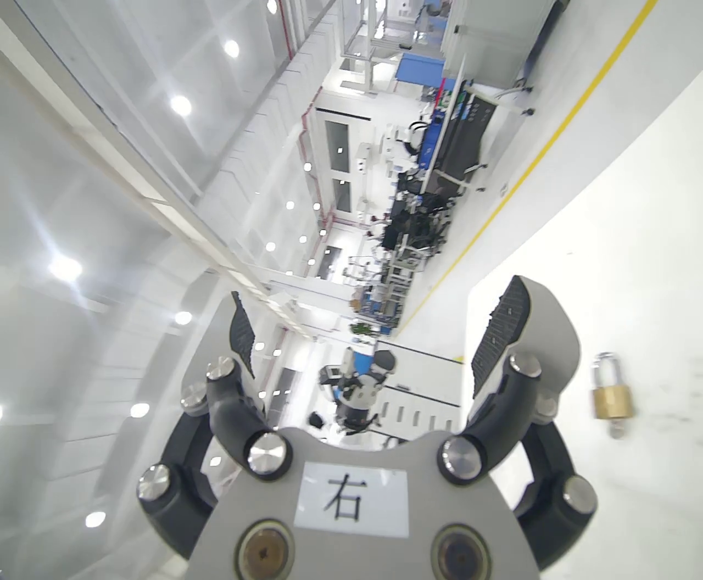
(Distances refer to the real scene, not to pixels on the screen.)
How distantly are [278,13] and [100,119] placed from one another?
3.97m

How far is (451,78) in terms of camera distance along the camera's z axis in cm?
278.4

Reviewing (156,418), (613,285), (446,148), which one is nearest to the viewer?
(613,285)

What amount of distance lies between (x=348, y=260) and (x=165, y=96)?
14.338 feet

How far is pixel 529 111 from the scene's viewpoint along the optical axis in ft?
7.59

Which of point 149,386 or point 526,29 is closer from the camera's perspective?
point 526,29

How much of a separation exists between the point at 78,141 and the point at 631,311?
3821 millimetres

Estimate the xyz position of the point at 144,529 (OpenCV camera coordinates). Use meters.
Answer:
(-3.273, 3.926, 3.465)

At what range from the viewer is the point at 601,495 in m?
0.25

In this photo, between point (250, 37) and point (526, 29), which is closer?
point (526, 29)

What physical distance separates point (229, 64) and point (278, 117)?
100.3cm

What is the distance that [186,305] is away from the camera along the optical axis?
382.6 centimetres

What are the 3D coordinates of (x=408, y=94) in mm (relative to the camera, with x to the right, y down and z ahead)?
(1163, -3957, 5655)

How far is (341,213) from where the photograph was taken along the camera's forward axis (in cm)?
675.6

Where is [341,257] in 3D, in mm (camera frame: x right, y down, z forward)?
(-321, -436, 6437)

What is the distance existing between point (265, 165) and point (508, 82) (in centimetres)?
367.7

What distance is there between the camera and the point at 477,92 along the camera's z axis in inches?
91.92

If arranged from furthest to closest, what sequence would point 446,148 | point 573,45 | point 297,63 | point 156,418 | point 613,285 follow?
1. point 297,63
2. point 156,418
3. point 446,148
4. point 573,45
5. point 613,285

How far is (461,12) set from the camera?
89.73 inches

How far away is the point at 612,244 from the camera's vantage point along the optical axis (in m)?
0.33

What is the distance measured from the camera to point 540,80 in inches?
91.45

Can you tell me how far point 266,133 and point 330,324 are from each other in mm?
4424

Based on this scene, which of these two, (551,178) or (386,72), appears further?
(386,72)
